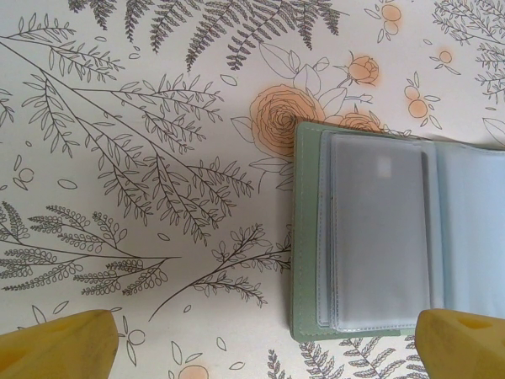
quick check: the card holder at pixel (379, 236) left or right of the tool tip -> Right.
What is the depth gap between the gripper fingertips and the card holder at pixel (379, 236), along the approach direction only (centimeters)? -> 7.0 centimeters.
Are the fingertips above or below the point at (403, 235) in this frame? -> Below.
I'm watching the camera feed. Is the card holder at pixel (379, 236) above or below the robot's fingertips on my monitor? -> Above.
